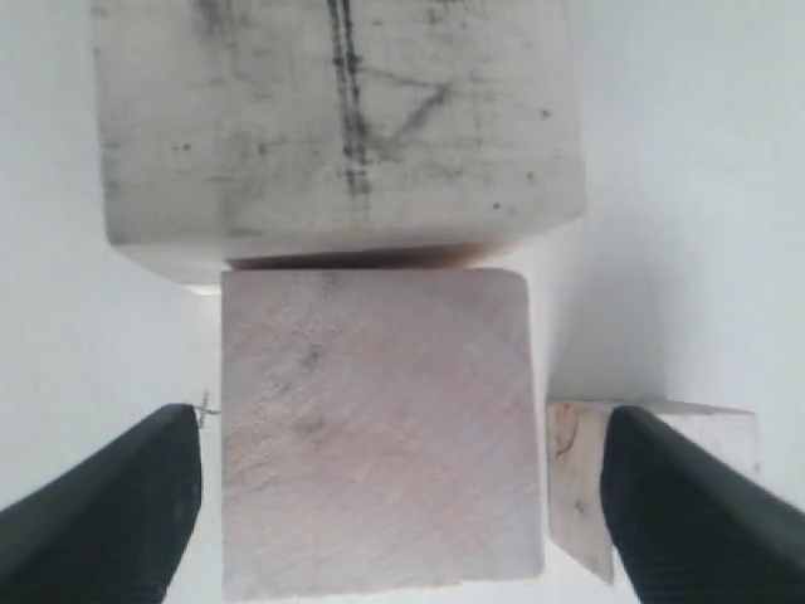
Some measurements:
Input: Left or right: which way must the jaws travel to line up with the smallest cube at pixel (572, 485)?
Output: Right
Input: How far does the hand need to go straight ahead to be even with the smallest cube at pixel (572, 485)?
Output: 33 millimetres
Input: How far must the end effector travel sideways and vertically to aim directly at the mid-sized cube at pixel (376, 433)?
Output: 4 millimetres left; 8 millimetres up
Input: how far away is the mid-sized cube at pixel (376, 433) from the camera in this shot
Output: 109 millimetres
